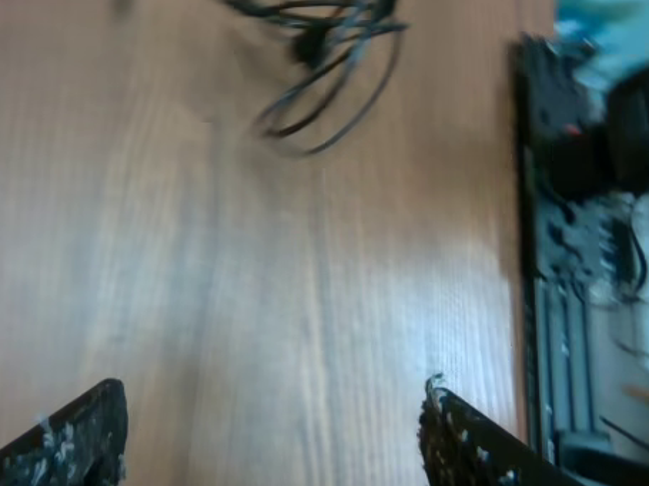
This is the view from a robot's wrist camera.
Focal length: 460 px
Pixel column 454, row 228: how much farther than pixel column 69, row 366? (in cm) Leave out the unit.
12.2
